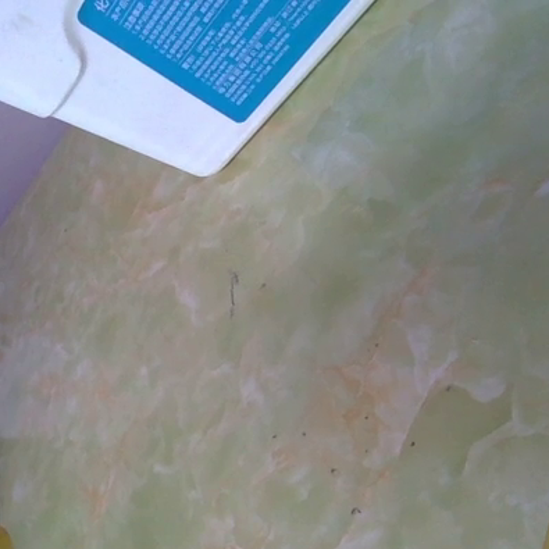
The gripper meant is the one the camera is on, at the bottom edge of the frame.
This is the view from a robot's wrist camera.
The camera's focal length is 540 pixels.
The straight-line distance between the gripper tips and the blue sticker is 23.8cm.
